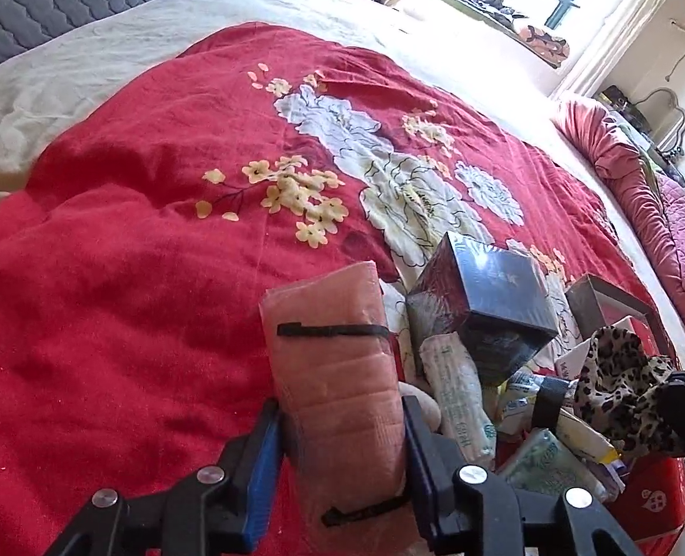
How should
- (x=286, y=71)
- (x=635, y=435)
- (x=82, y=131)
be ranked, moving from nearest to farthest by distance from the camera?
(x=635, y=435)
(x=82, y=131)
(x=286, y=71)

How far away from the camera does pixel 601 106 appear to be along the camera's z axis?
2.919ft

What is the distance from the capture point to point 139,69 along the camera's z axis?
1.070 ft

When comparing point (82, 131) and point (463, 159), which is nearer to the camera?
point (82, 131)

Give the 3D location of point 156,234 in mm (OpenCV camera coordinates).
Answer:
(-112, -28, 196)

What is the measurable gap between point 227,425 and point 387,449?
0.100 metres

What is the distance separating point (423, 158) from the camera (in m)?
0.411

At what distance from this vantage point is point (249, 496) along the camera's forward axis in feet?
0.221

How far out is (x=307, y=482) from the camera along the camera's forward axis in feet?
0.305

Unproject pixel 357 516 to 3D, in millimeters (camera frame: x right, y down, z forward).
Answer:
(4, 67, 86)

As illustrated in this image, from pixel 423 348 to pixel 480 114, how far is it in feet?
1.927

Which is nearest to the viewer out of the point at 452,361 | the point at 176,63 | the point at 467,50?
the point at 452,361

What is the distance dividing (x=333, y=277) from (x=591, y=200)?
76.6 centimetres

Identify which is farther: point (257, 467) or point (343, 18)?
point (343, 18)

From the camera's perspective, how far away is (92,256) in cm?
16.5

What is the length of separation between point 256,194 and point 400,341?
0.149 m

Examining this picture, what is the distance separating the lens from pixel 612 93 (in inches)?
88.76

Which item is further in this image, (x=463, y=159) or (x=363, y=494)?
(x=463, y=159)

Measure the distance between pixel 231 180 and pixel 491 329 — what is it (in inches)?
8.09

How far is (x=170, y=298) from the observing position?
180 mm

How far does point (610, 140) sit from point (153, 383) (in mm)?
1250

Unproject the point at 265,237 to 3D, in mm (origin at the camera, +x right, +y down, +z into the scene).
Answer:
(-51, -28, 238)

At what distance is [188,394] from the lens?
0.160m
